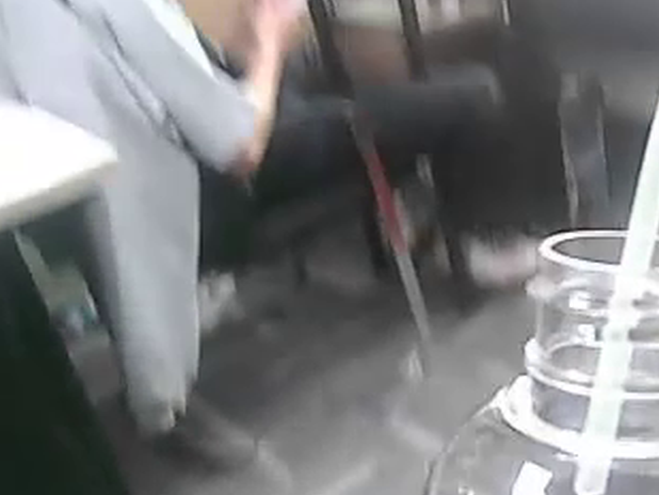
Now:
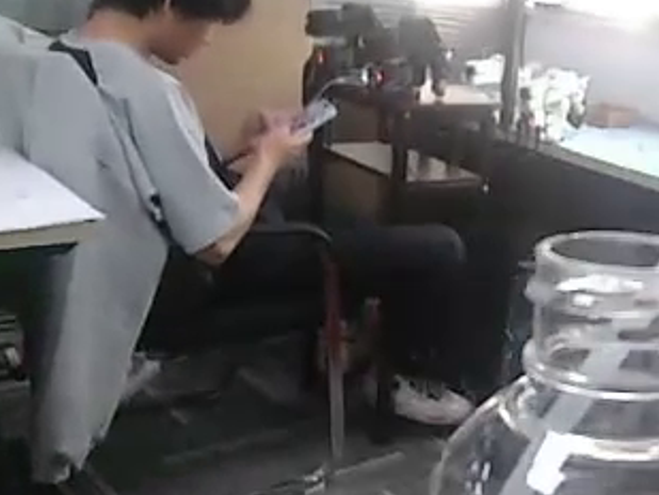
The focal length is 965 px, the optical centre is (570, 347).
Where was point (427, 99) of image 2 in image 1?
out of view
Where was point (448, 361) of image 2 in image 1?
[513, 209]
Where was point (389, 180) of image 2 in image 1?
[402, 33]
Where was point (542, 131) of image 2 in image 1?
out of view
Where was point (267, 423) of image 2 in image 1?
[351, 315]
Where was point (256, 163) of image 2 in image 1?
[260, 50]
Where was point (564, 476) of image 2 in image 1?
moved
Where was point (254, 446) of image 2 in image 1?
[345, 342]
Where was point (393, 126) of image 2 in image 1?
out of view
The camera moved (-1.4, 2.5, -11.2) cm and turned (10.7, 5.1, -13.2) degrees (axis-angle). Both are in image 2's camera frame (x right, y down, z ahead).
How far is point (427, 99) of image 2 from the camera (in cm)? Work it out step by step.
In image 1: out of view, so can't triangulate
Depth ≈ 278.8 cm
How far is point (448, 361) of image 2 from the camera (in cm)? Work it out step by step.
In image 1: (513, 209)
Lens distortion: small
Without the rotation = (513, 209) rotated by (-10.7, -5.1, 13.2) degrees = (440, 369)
Shift in x = 440 − 448 = -8 px, too small to triangulate
Depth ≈ 298.0 cm
